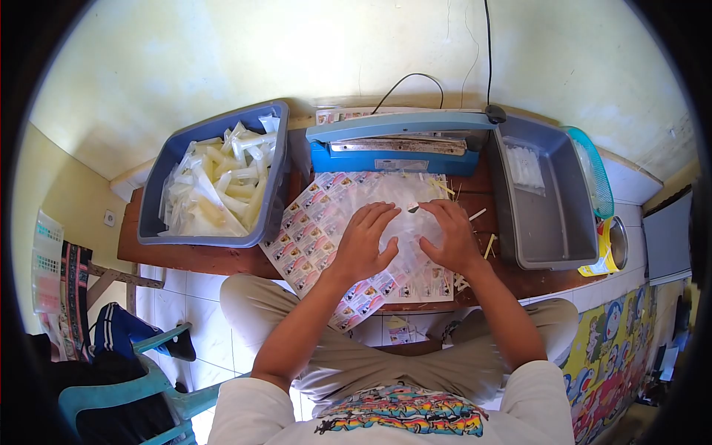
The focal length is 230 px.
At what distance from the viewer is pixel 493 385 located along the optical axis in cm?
34.0

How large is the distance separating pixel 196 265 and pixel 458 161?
2.465 ft

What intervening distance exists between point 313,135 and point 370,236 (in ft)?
0.826

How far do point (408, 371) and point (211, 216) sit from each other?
57.1cm

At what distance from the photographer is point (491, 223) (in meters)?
0.492

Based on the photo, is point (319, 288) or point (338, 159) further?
point (338, 159)

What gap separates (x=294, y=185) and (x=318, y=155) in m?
0.118

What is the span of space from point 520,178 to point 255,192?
0.682m

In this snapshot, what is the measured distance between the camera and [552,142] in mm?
461

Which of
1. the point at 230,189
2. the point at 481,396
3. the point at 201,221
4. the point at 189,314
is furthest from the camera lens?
the point at 189,314

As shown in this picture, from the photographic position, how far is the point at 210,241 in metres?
0.386

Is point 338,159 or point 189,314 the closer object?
point 338,159

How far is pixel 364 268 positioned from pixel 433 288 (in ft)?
0.610

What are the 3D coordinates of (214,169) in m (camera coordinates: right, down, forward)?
(-0.382, -0.163, 0.495)

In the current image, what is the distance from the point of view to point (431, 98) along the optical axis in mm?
483

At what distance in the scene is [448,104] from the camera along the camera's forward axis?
494 millimetres

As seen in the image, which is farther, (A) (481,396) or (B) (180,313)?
(B) (180,313)

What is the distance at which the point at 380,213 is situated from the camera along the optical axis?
16.10 inches

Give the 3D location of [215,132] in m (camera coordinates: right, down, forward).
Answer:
(-0.413, -0.284, 0.512)

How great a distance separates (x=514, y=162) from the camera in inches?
19.79

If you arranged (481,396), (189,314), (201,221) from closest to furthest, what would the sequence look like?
(481,396) < (201,221) < (189,314)

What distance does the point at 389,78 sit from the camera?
43.9 cm

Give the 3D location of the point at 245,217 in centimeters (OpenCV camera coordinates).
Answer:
(-25.6, -3.1, 46.6)
